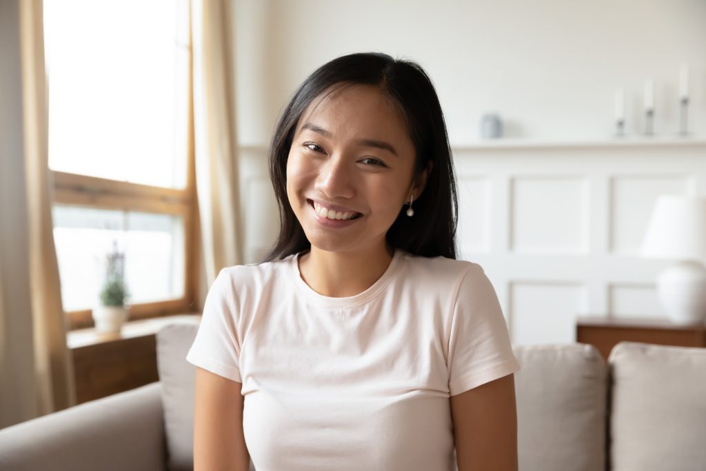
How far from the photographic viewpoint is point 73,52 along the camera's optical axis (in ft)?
9.56

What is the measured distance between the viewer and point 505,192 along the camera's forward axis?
12.6 ft

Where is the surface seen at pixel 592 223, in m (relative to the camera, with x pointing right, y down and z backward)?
(1.27, -0.06, -3.74)

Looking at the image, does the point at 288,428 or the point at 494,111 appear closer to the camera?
the point at 288,428

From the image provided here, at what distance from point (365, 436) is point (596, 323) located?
7.47 ft

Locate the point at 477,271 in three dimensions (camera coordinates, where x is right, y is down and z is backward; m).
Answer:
(0.23, 0.07, -1.28)

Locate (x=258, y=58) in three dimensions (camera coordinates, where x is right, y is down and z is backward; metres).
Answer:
(-0.56, -1.06, -4.23)

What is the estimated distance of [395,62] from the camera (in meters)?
1.25

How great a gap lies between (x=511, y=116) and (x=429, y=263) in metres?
2.74

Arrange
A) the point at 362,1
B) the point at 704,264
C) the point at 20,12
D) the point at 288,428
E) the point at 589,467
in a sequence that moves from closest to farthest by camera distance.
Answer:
the point at 288,428, the point at 589,467, the point at 20,12, the point at 704,264, the point at 362,1

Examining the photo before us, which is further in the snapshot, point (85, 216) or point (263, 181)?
point (263, 181)

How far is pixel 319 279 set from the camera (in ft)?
4.36

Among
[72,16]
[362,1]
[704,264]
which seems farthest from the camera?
[362,1]

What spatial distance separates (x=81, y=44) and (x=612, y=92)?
8.69ft

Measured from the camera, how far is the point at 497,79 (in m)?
3.91

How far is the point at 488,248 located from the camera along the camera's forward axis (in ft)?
12.7

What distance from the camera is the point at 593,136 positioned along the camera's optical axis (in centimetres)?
378

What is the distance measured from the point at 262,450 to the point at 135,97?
2.57 metres

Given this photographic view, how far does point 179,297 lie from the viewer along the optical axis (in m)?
3.89

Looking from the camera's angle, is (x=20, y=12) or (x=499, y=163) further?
(x=499, y=163)

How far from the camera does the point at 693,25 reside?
3.65 meters

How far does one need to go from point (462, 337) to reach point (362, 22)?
3.23 meters

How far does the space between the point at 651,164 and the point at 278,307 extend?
9.69 ft
